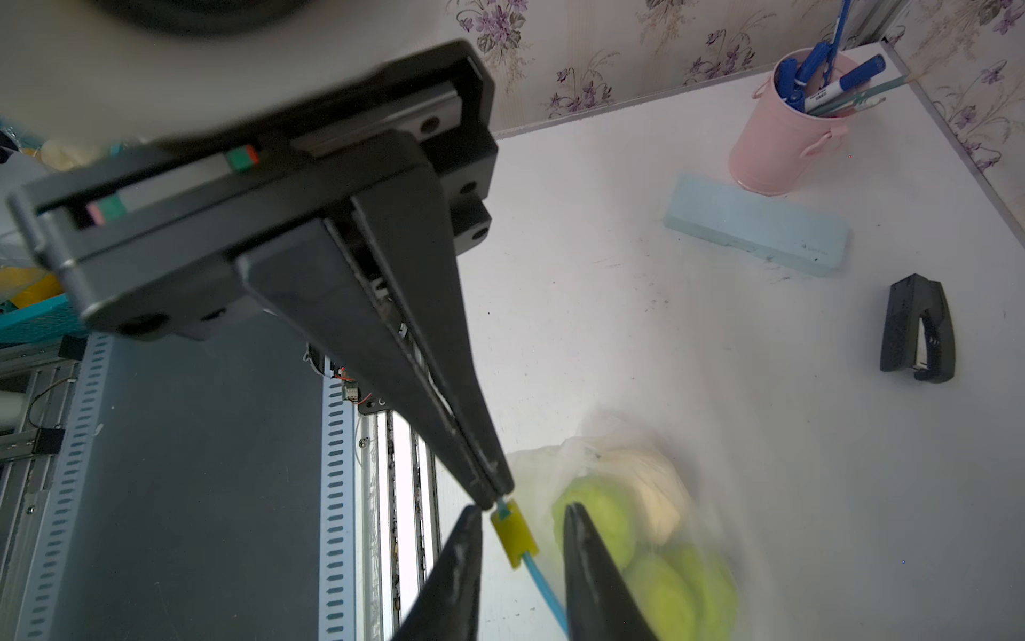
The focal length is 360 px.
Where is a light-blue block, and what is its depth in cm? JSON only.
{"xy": [756, 225], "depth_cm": 43.7}
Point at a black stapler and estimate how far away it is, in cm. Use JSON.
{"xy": [915, 328], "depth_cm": 37.1}
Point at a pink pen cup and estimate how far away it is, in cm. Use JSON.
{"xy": [782, 139], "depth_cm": 40.1}
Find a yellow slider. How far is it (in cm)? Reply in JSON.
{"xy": [515, 537], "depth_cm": 10.5}
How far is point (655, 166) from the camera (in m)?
0.510
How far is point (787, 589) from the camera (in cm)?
33.6
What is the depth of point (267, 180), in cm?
7.1
